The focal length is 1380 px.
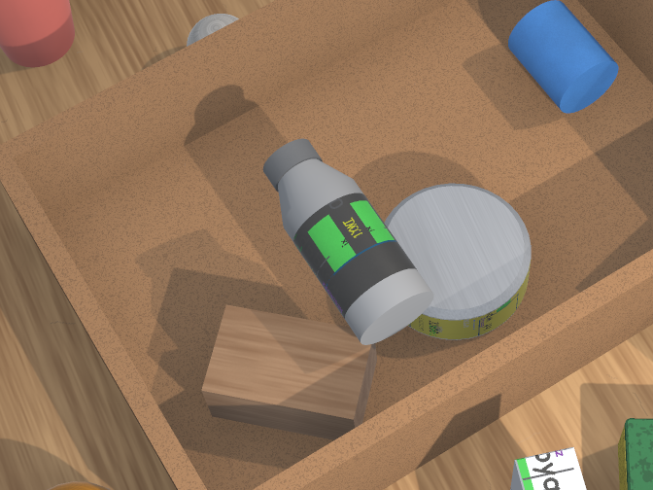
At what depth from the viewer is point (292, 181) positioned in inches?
28.81

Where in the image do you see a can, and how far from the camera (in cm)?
(463, 258), 75.6 cm

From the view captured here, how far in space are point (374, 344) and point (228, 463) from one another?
4.00 inches

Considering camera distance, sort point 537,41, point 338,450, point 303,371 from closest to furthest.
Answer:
point 338,450, point 303,371, point 537,41

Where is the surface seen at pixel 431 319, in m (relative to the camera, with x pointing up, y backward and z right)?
(-0.040, -0.748, 0.057)

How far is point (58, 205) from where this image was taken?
82.2 centimetres

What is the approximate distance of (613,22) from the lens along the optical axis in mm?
846

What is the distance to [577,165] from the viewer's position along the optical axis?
818mm

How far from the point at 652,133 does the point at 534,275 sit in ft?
0.392

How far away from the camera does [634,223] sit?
797 millimetres

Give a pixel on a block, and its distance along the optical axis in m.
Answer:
(289,373), 0.728 m

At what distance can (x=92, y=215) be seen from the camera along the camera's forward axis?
0.826 metres

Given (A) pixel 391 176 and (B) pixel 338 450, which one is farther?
(A) pixel 391 176

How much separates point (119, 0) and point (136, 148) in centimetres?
13.5

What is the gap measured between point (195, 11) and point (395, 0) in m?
0.137

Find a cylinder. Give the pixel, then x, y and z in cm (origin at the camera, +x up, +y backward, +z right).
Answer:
[563,56], at (11.0, -80.6, 13.8)

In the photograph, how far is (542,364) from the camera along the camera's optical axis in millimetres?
718

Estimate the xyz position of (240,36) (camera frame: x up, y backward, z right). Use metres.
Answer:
(0.119, -0.791, -0.049)

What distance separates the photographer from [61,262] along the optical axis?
28.76 inches
